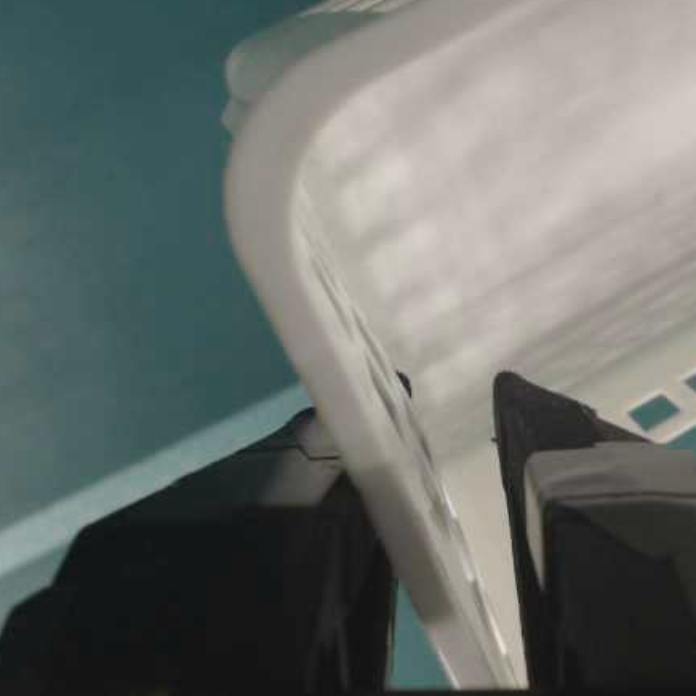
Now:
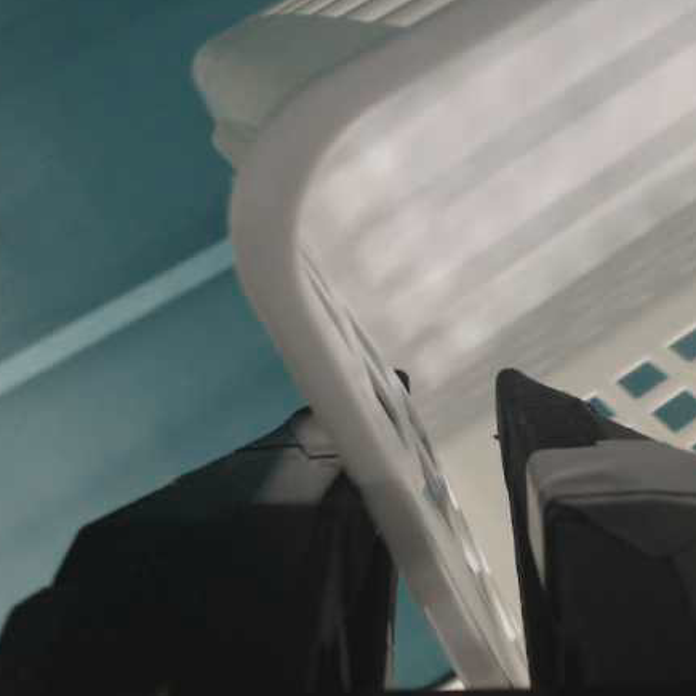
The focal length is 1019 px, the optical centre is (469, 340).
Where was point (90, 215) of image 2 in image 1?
[110, 326]
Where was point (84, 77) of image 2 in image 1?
[114, 96]
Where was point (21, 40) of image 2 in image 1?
[6, 25]
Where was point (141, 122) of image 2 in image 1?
[207, 175]
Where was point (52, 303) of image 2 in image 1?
[37, 467]
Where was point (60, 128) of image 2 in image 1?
[66, 182]
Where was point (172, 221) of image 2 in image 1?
[244, 338]
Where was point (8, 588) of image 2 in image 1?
out of view
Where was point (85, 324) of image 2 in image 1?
[91, 499]
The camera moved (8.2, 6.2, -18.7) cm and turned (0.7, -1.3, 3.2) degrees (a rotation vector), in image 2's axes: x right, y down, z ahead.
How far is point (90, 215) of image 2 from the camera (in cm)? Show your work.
In image 1: (110, 326)
Lens distortion: small
Corrected for the turn = (110, 326) rotated by (-0.7, 1.3, -3.2) degrees = (136, 358)
Parallax in y = 358 − 215 = 143 px
Pixels from centre = 358 − 340 = 18 px
Depth = (focal length × move down − pixels from centre × move ahead) / parallax = (1019 × 6.2 − 18 × (-18.7)) / 143 = (6317.8 − (-336.6)) / 143 = 6654.4 / 143 = 46.5 cm
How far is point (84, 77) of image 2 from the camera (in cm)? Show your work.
In image 1: (114, 96)
Lens distortion: small
Corrected for the turn = (114, 96) rotated by (-0.7, 1.3, -3.2) degrees = (128, 130)
Parallax in y = 130 − 77 = 53 px
Pixels from centre = 130 − 340 = -210 px
Depth = (focal length × move down − pixels from centre × move ahead) / parallax = (1019 × 6.2 − (-210) × (-18.7)) / 53 = (6317.8 − 3927) / 53 = 2390.8 / 53 = 45.1 cm
